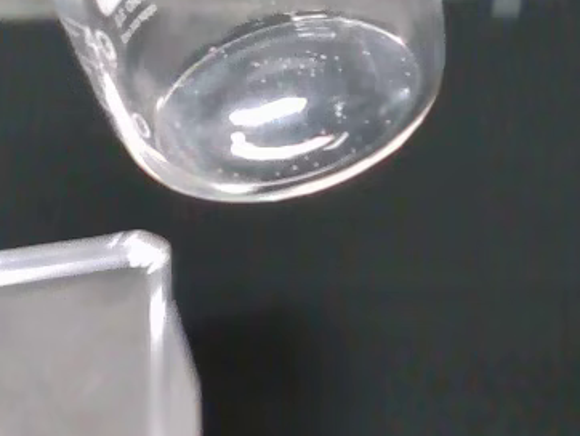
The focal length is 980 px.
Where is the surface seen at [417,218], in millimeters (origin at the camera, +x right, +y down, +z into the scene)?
(62, 0, 477)

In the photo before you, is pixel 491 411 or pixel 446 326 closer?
pixel 491 411

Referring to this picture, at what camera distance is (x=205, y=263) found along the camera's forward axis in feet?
1.531

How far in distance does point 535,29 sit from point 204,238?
279 millimetres

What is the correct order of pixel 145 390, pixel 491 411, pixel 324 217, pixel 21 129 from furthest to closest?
1. pixel 21 129
2. pixel 324 217
3. pixel 491 411
4. pixel 145 390

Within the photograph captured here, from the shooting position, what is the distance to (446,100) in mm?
569

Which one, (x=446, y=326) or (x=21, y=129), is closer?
(x=446, y=326)

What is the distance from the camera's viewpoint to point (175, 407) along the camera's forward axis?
0.987 feet

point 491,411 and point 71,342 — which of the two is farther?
point 491,411

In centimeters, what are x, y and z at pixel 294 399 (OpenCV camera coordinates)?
(0.2, 7.2, 38.7)

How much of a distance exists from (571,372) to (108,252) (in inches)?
7.23

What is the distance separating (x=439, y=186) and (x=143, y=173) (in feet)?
0.536

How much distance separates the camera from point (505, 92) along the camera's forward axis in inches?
22.38

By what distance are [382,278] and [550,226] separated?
84mm

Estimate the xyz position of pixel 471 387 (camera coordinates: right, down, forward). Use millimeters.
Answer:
(71, 66, 382)

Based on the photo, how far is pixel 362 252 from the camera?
0.459m

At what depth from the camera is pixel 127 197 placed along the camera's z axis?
52.2cm

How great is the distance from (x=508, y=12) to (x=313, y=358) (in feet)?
1.137

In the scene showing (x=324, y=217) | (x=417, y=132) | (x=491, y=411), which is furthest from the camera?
(x=417, y=132)

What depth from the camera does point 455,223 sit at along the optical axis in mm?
470

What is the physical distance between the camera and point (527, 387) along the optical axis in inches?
14.93

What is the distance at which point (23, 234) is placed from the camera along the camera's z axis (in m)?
0.505

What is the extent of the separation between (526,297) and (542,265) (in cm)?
2.3
